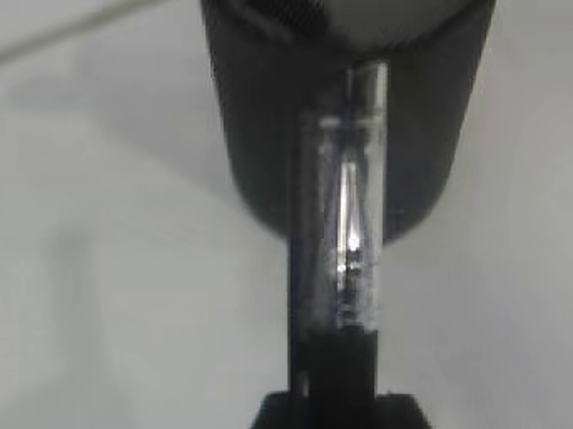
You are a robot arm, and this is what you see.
Query: What is the distance between the camera and the point at [301, 249]?
Result: About 4.3 inches
Query: Distance of the point at [35, 353] from the lens?
Result: About 10.4 inches
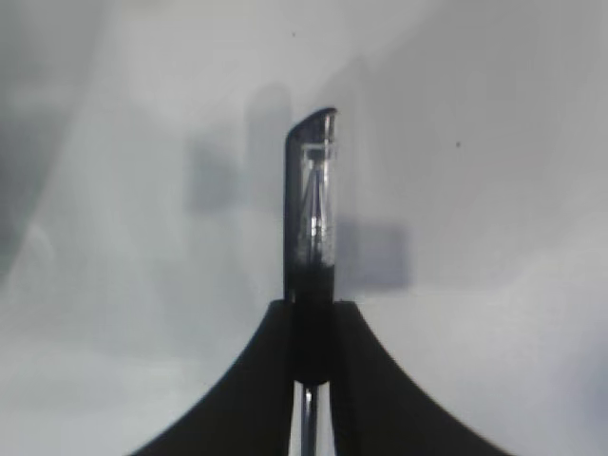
Query: What is the distance between the camera and the pen at [311, 218]?
Result: About 4.1 inches
Query: Distance of the point at [58, 64] from the lens?
Result: About 5.5 inches
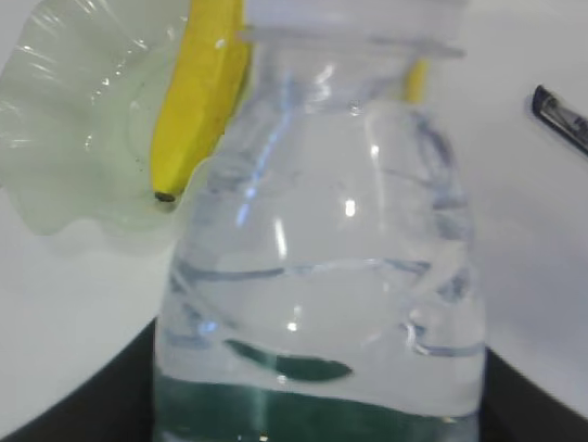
Query: What is the distance between the camera and the point at [464, 247]?
Result: About 9.9 inches
Query: Distance of the point at [127, 106] from the lens?
Result: About 14.7 inches
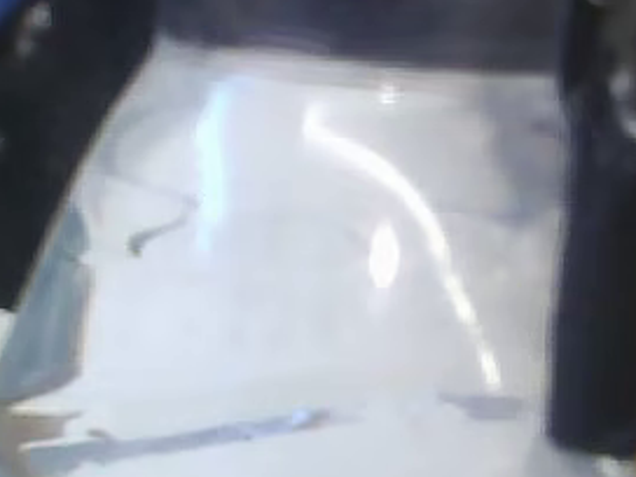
Query: What is the distance between the camera and the point at [286, 141]?
Result: About 3.4 inches
Query: Distance of the point at [431, 97] from the lens?
Result: About 3.5 inches
